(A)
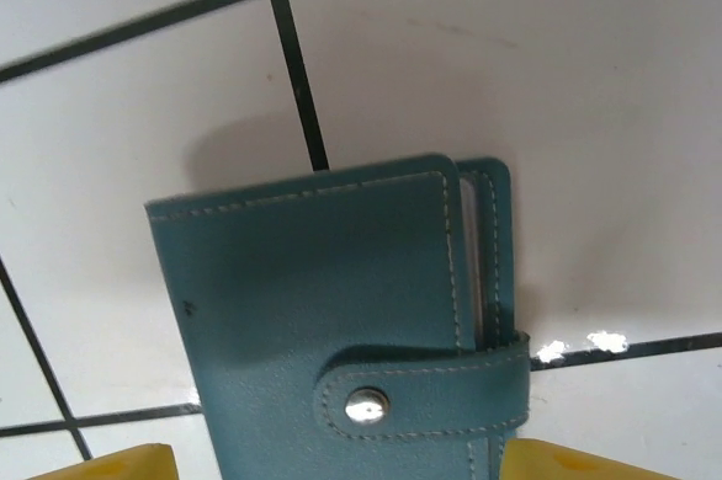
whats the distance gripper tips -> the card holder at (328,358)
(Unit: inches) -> Right now, the card holder at (328,358) is 0.9 in from the gripper tips.
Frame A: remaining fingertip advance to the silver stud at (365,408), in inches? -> Ignoring sideways offset, the silver stud at (365,408) is ahead of the fingertips along the gripper's pointing direction by 0.7 in.
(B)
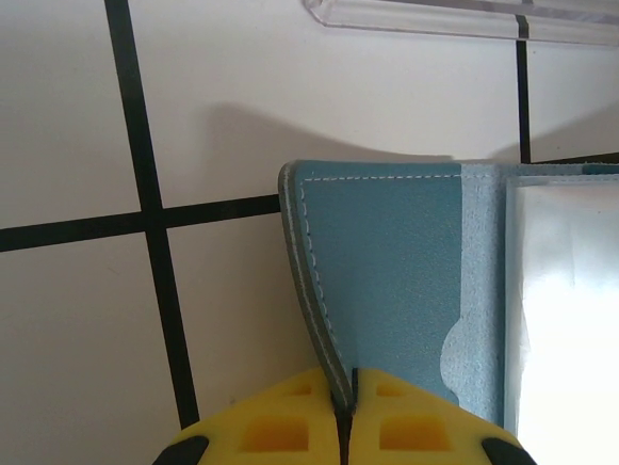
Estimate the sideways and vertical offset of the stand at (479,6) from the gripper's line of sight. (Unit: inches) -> To point right at the stand at (479,6), I need to shift 1.3 in to the right and 3.1 in up.
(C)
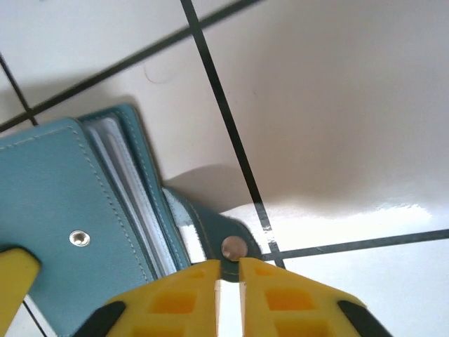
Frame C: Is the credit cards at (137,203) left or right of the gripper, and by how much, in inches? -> Measured left/right from the fingertips, the credit cards at (137,203) sit 1.6 in to the left.
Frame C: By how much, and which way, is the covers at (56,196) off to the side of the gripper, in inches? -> With respect to the gripper tips, the lateral displacement of the covers at (56,196) is 3.0 in to the left.
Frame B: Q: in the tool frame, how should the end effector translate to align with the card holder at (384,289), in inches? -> The alignment correction needed for the card holder at (384,289) in the gripper's own frame is 0.4 in to the right and 0.7 in up.
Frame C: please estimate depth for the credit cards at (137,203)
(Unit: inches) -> The credit cards at (137,203) have a depth from the camera of 4.9 in.
